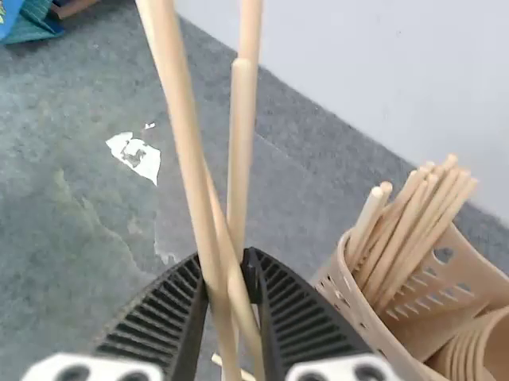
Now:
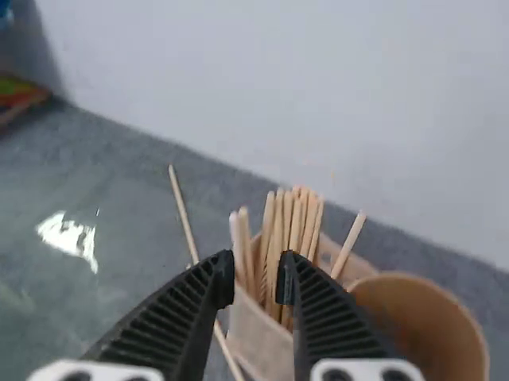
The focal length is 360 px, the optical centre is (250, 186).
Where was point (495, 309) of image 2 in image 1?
out of view
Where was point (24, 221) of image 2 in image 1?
[92, 129]
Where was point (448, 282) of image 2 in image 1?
out of view
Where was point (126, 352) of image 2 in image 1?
on the gripper
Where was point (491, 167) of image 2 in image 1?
out of view
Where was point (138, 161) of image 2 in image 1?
[219, 83]
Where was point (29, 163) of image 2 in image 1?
[103, 63]
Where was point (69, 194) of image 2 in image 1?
[142, 107]
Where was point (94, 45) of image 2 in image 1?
out of view
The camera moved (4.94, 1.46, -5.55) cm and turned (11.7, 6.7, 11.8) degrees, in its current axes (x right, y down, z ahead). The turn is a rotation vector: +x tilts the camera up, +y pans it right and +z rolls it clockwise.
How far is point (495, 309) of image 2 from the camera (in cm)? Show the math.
Same point in image 1: out of view, so can't triangulate
Estimated depth ≈ 40.5 cm
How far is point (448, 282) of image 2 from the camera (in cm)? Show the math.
Same point in image 1: out of view, so can't triangulate
Estimated depth ≈ 42.3 cm
